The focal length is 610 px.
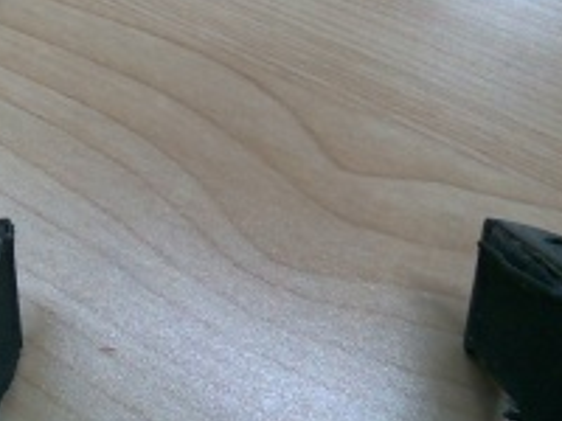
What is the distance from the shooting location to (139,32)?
13.7 cm

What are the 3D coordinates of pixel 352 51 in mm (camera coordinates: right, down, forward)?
(15, -35, 141)

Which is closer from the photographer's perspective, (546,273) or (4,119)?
(546,273)

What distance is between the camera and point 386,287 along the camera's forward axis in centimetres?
11.3

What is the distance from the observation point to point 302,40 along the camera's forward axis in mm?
141

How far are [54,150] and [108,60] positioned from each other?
26 mm

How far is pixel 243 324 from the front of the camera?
0.348 feet

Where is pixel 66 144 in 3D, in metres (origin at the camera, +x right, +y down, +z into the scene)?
(-0.044, -0.013, 0.120)

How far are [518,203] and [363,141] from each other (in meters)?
0.032

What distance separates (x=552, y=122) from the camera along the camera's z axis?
0.137 metres

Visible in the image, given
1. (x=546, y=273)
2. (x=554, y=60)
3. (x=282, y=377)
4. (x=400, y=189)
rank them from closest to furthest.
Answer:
(x=546, y=273) → (x=282, y=377) → (x=400, y=189) → (x=554, y=60)

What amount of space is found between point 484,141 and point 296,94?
4.0 centimetres

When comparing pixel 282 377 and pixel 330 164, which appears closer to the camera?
pixel 282 377

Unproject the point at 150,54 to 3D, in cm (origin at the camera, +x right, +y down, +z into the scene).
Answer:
(-2.9, -3.5, 13.4)

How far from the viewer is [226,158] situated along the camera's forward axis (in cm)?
12.3

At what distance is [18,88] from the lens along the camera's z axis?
125mm

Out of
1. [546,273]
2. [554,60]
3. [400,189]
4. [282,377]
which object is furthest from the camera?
[554,60]

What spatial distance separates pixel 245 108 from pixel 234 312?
1.80 inches

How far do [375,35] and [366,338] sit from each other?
0.072 m

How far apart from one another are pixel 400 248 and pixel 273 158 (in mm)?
30

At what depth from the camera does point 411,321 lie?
0.110 meters

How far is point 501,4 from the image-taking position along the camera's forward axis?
154mm
